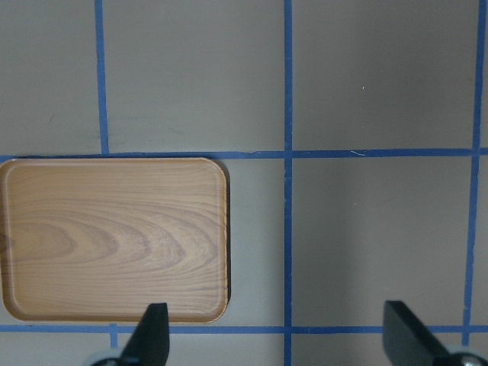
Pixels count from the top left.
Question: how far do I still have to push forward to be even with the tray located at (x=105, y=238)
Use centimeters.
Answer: About 31.6 cm

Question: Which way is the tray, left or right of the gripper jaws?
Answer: Left

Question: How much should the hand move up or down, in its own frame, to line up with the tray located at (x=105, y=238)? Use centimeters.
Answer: 5.2 cm down

